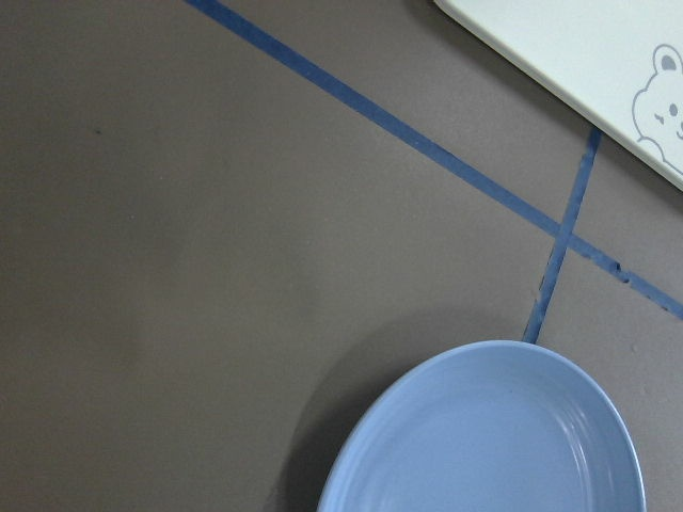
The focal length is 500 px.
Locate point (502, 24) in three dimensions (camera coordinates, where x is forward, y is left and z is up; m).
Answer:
(0.326, -0.105, 0.154)

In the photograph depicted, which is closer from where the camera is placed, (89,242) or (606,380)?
(89,242)

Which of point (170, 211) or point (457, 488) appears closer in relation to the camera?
point (170, 211)

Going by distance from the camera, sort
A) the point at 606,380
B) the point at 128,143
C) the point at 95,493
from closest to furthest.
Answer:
1. the point at 95,493
2. the point at 128,143
3. the point at 606,380

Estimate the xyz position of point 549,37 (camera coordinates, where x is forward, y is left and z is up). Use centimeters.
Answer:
(33.7, -14.1, 15.0)

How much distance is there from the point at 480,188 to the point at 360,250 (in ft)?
0.299

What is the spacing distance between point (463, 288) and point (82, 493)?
0.221 metres

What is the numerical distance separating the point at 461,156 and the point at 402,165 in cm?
4.1

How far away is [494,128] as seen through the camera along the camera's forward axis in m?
0.314

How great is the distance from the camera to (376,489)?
262 millimetres

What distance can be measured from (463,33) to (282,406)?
250 mm

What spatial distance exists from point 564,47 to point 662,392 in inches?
9.77

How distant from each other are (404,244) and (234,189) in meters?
0.101

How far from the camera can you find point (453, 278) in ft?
0.969

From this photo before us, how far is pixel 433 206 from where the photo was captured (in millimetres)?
296

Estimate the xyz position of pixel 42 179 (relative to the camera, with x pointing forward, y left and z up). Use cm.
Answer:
(22.9, 13.8, 3.7)

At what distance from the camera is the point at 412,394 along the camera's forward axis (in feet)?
0.875

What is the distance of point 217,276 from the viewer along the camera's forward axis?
24.9 centimetres

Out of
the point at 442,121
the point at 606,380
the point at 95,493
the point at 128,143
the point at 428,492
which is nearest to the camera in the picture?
the point at 95,493

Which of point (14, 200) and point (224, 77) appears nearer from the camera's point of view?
point (14, 200)

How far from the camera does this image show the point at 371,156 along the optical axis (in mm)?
284

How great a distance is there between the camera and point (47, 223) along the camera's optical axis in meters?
0.227

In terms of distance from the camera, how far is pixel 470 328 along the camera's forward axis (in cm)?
29.4
